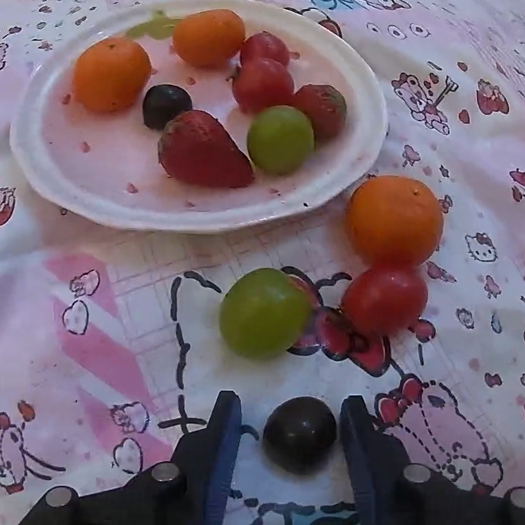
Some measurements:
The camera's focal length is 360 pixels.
Q1. If the robot pushed the green grape at (265, 312) sideways toward the red tomato at (384, 300), would it push to the right or left, as seen by the camera?
A1. right

Q2. Is the red tomato at (384, 300) most distant from the left or right edge of the photo?
A2. left

